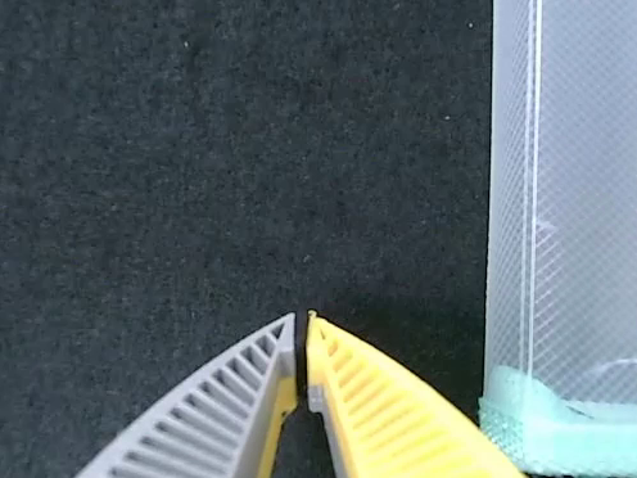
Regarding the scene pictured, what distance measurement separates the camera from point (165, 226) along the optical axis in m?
0.142

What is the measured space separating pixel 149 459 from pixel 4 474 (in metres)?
0.076

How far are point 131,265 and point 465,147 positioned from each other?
86 mm

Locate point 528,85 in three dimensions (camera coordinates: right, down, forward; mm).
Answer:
(50, -36, 138)

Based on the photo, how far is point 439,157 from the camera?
14.2cm

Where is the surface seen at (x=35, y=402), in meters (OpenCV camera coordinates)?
(-0.066, 0.038, 0.139)

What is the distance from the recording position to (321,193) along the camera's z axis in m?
0.142

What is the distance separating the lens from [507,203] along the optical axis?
13.7 cm

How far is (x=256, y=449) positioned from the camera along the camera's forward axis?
9.4cm

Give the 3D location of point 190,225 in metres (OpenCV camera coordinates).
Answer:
(-0.031, -0.003, 0.142)

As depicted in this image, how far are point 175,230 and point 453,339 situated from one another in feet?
0.236

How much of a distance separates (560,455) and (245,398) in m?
0.062

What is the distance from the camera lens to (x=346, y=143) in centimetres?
14.3

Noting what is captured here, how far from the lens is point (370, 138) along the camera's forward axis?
143mm

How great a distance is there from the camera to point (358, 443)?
0.089m

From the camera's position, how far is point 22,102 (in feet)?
0.478

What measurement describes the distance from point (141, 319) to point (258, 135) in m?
0.052

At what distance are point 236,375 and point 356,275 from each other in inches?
1.85
